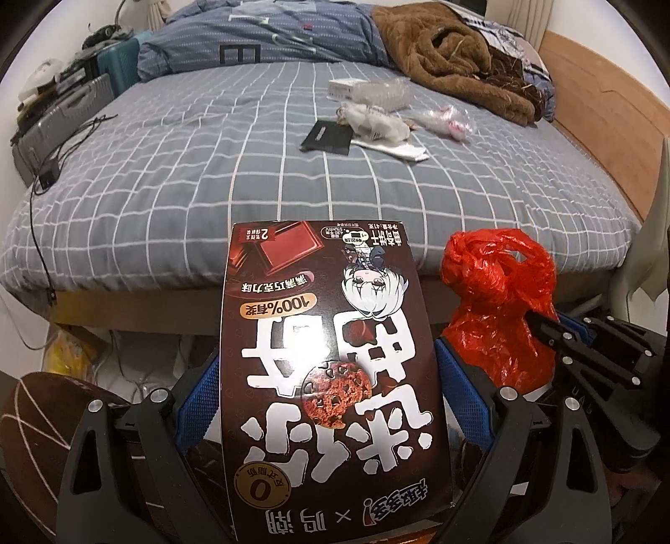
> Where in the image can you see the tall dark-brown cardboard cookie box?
(331, 364)
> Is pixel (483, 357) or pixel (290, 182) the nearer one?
Pixel (483, 357).
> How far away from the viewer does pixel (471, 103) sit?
Approx. 58.6 cm.
